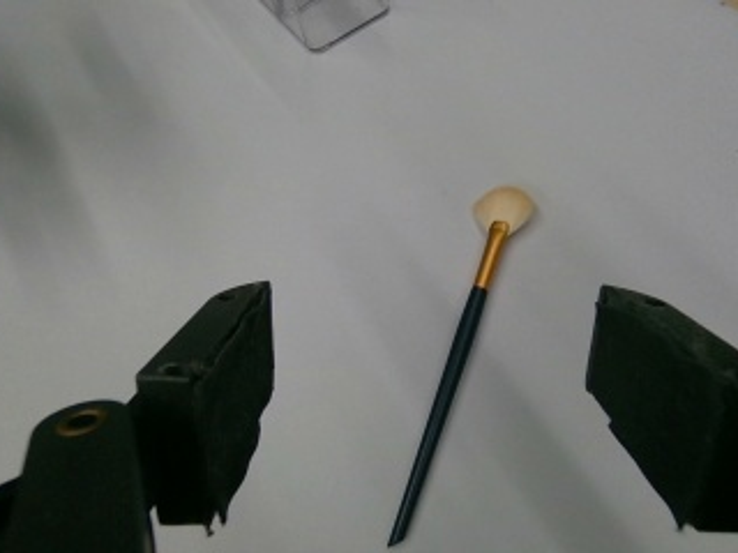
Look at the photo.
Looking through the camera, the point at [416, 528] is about 0.19 metres away.
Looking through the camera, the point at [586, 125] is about 0.25 metres away.
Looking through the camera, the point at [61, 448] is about 0.06 metres away.
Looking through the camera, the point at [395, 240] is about 0.24 metres away.
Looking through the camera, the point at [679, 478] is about 0.07 metres away.
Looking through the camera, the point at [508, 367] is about 0.21 metres away.
